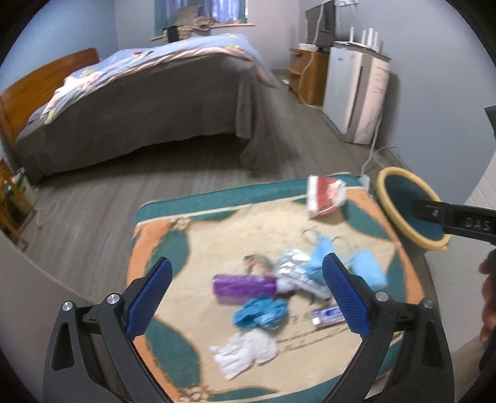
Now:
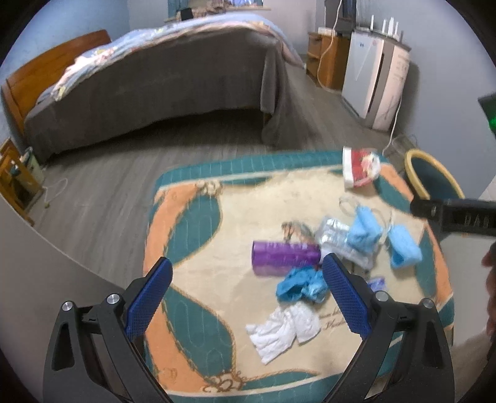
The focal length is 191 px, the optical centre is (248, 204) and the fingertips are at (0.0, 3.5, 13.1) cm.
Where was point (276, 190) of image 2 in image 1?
[241, 223]
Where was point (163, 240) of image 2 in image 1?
[141, 271]
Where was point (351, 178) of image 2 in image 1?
[315, 208]
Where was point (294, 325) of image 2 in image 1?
[252, 348]
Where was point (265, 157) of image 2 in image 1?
[232, 190]
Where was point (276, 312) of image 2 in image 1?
[235, 336]
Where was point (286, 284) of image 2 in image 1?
[241, 313]
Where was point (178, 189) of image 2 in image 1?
[153, 224]
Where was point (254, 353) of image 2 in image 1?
[218, 370]
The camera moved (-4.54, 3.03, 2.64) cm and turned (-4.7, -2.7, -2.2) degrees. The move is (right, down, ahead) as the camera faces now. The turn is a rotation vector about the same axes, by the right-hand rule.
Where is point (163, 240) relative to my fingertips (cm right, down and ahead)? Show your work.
Same point in image 1: (141, 271)
Lens distortion: too large to triangulate
Depth ≈ 26.4 cm
Right of the camera ≈ -12.7 cm
Down from the camera ≈ 5.4 cm
From the fingertips = (right, down, depth) − fingertips = (-12.7, 5.4, 26.4) − (0.0, 3.5, 13.1) = (-12.7, 1.9, 13.3) cm
Would the fingertips close on that exact spot? no
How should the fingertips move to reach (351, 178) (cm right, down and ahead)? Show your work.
Same point in image 1: (315, 208)
Lens distortion: too large to triangulate
Depth ≈ 30.8 cm
Right of the camera ≈ 18.6 cm
Down from the camera ≈ -4.7 cm
From the fingertips = (right, down, depth) − fingertips = (18.6, -4.7, 30.8) − (0.0, 3.5, 13.1) = (18.6, -8.2, 17.7) cm
Would the fingertips close on that exact spot? no
